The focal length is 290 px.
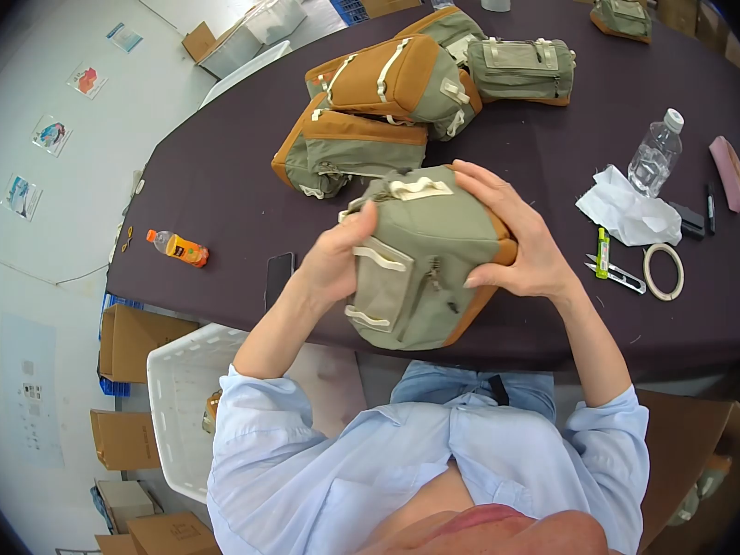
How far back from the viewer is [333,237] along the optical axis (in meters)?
0.243

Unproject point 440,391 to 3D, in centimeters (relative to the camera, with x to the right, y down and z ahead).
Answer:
(13.9, 22.6, 52.2)

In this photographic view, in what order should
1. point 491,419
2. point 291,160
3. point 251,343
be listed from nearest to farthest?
point 491,419
point 251,343
point 291,160

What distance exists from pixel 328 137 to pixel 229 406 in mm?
409

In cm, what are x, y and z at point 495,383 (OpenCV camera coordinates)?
(24.6, 20.8, 49.2)

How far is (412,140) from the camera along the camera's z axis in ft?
1.326

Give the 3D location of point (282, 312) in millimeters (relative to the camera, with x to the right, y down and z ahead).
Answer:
(-98, 39, 309)

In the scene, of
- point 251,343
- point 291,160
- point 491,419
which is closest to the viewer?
point 491,419

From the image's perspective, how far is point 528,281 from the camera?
230 mm

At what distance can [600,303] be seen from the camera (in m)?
0.318

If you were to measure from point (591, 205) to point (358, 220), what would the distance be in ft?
1.307

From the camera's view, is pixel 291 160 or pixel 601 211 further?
pixel 291 160

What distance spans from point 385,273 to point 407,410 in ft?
0.526

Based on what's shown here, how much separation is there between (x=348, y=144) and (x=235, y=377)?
378 millimetres

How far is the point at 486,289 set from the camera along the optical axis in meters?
0.282

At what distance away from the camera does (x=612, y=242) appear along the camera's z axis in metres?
0.320

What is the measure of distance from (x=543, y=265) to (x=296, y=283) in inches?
9.70

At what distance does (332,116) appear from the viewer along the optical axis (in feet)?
1.304

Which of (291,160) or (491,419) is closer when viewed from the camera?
(491,419)

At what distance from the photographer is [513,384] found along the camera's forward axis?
495mm

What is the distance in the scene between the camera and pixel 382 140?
0.404m

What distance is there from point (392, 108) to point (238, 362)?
1.292 feet
